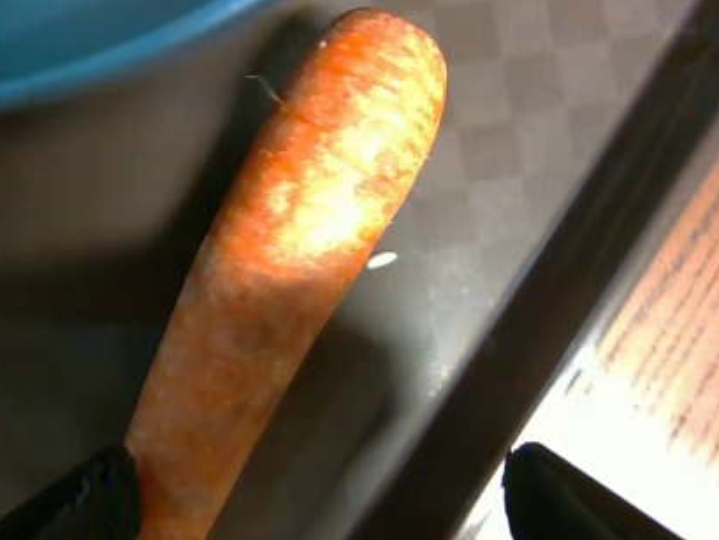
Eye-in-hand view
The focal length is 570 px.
1. the spot at (29, 215) further than 240 mm from cam
No
2. is the spot at (294, 122) more distant from the lens than the spot at (412, 452)
No
3. From where this photo was taken, how far away is the spot at (264, 201) (mm)? Number only.
92
4. How much distance separates the camera from the spot at (591, 197) (mm)? Number only.
126
5. camera to the spot at (714, 76) distance pls
Measure in mm. Number only.
124
